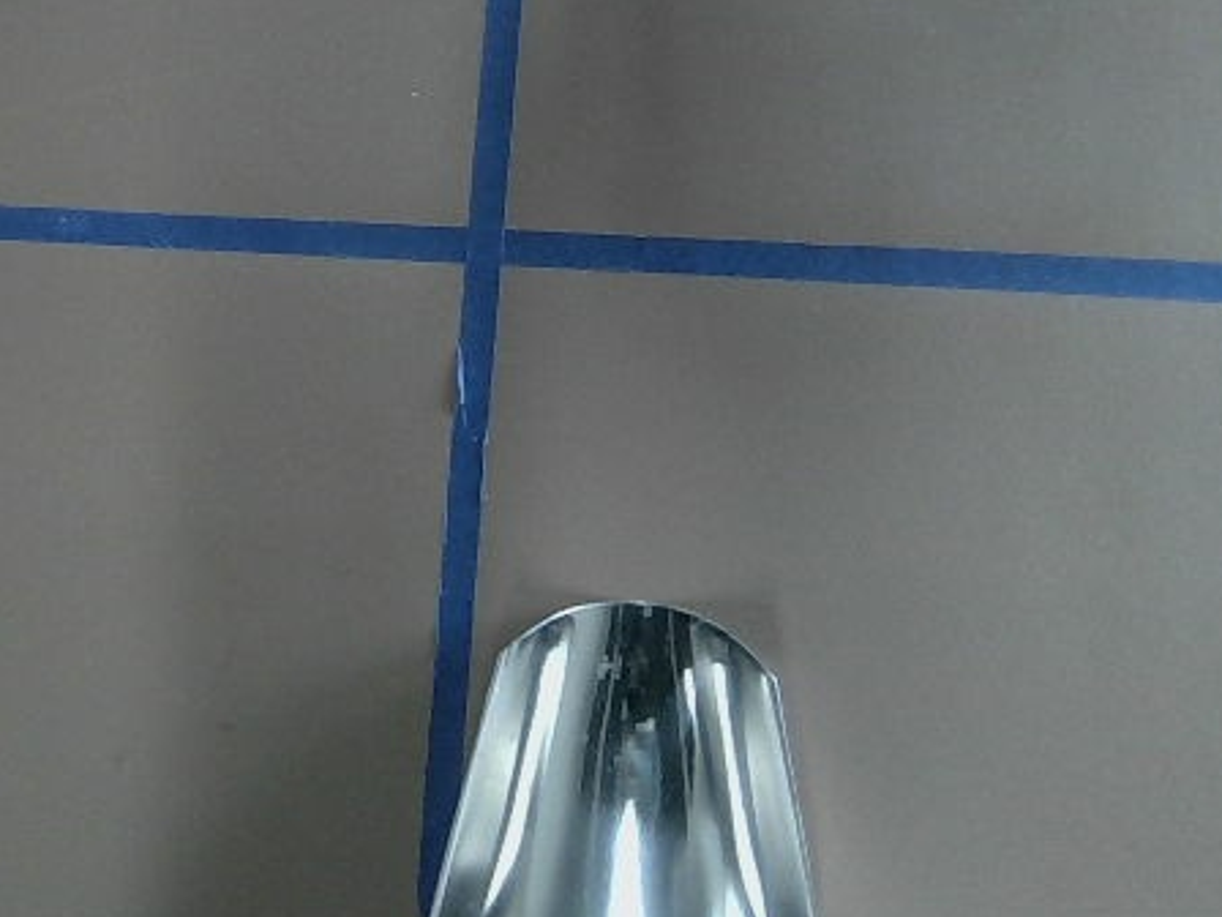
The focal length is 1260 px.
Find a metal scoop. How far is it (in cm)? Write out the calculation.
Pixel: (623, 863)
Opposite edges: (448, 840), (806, 840)
Size in pixels = 806 - 448 = 358 px
Actual size ≈ 8.9 cm
Depth = focal length · actual size / size in pixels = 1260 · 8.9 / 358 = 31.3 cm
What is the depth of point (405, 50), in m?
0.353
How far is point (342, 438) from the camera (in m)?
0.351
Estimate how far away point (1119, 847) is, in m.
0.320
